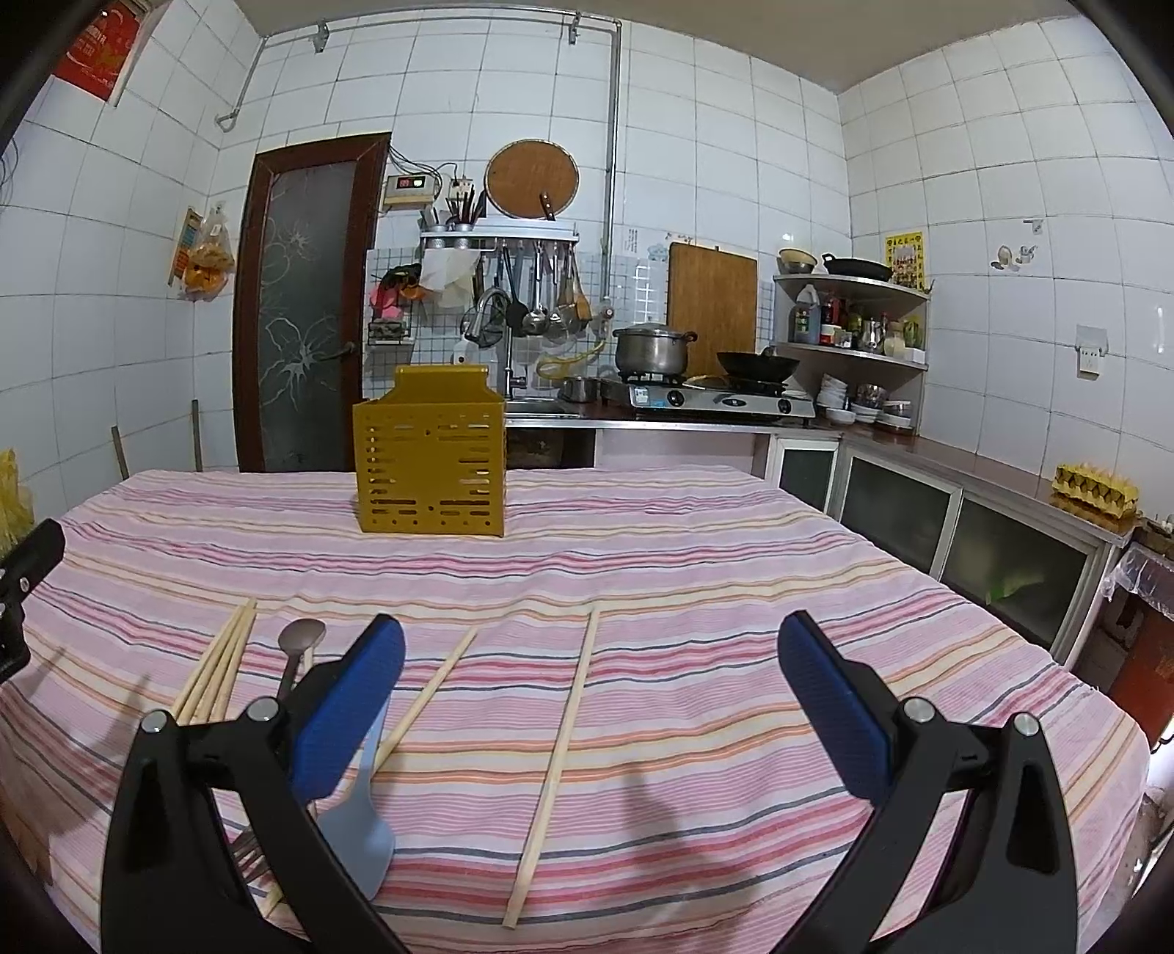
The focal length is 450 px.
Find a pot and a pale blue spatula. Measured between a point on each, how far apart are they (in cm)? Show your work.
Pot: pixel (646, 349), depth ~ 139.6 cm
Pale blue spatula: pixel (360, 839), depth ~ 11.9 cm
Gap in the image plane ~ 62.7 cm
Depth gap = 139.6 - 11.9 = 127.7 cm
Total distance = sqrt(gap in the image plane**2 + depth gap**2) = sqrt(62.7**2 + 127.7**2) = 142.3 cm
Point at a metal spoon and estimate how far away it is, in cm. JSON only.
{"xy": [303, 634], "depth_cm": 24.4}
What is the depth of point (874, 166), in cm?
154.6
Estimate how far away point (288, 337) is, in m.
1.476
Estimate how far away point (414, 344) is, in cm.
158.6
